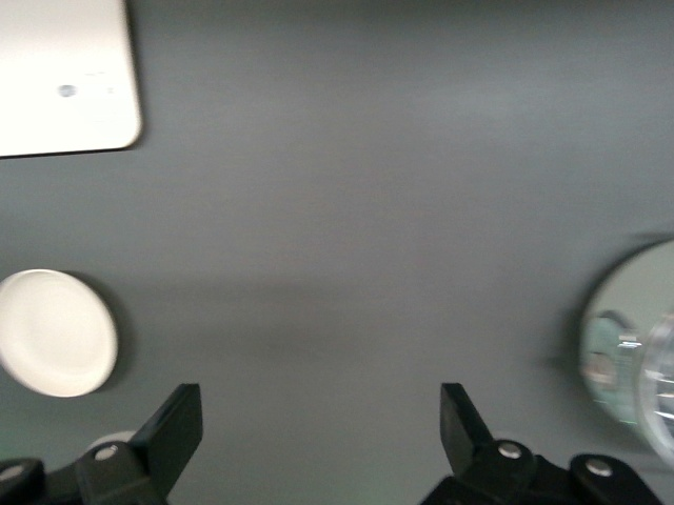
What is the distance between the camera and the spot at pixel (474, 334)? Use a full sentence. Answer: The spot at pixel (474, 334) lies at roughly 21.2 inches from the camera.
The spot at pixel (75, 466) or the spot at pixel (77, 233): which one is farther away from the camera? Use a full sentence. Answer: Between the spot at pixel (75, 466) and the spot at pixel (77, 233), the one lying at greater depth is the spot at pixel (77, 233).
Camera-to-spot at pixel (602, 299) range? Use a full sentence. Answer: The spot at pixel (602, 299) sits 18.4 inches from the camera.
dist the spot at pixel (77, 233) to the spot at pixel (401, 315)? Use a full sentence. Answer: Measured in 3D, the distance from the spot at pixel (77, 233) to the spot at pixel (401, 315) is 18.8 inches.
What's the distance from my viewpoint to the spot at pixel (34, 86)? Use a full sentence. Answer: In this image, the depth of the spot at pixel (34, 86) is roughly 21.3 inches.
